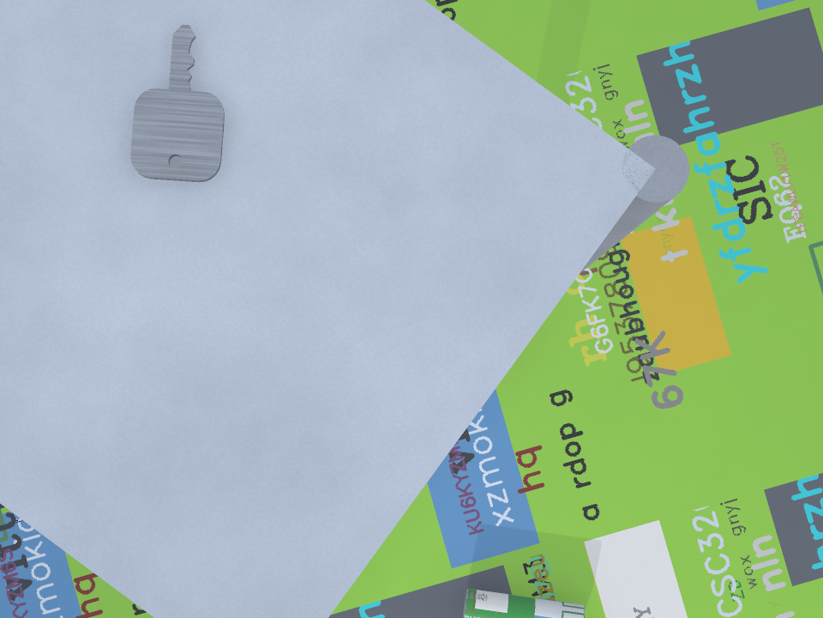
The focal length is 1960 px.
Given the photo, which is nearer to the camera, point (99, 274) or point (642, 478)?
point (99, 274)

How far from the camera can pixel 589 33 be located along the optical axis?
119.5 cm

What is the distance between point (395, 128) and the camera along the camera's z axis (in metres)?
0.576

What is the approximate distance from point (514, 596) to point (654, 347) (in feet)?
0.565

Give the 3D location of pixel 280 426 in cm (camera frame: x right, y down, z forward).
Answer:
(-3.8, 3.4, 56.9)

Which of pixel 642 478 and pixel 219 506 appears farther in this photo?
pixel 642 478

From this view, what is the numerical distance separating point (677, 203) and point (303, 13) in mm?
642

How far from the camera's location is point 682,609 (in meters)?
1.173

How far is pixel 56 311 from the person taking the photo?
1.870ft

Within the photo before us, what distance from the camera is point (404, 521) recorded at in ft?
3.847

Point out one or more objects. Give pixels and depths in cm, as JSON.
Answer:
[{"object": "key", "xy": [178, 124], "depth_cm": 57.1}]

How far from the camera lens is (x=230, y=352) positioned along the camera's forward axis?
0.570 meters

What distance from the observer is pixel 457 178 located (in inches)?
22.65

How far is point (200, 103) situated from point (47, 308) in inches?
2.93

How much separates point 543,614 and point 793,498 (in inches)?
6.63

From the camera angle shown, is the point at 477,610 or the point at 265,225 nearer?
the point at 265,225

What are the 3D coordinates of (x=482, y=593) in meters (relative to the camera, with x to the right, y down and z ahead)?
(0.042, 0.168, 1.155)

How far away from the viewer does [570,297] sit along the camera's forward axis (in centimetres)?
118.4
